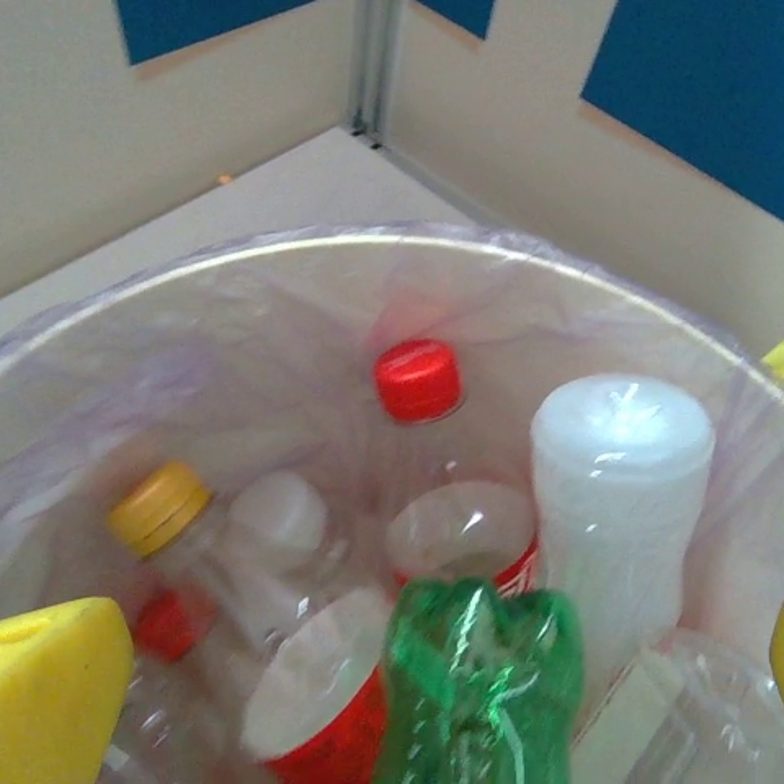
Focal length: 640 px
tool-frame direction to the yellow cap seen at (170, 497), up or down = down
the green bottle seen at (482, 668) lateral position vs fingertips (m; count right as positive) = 0.01
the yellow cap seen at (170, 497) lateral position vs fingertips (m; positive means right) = -0.09
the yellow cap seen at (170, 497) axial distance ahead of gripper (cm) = 10
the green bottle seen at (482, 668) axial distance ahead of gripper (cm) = 6
